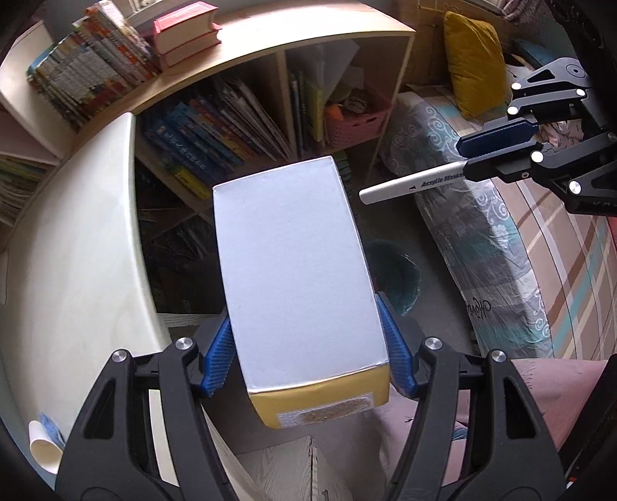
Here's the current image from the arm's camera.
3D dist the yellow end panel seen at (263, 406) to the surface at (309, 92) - 50.5 cm
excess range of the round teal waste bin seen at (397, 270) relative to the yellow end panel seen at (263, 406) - 64.0 cm
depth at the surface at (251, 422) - 71.9 cm
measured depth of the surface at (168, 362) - 6.1 cm
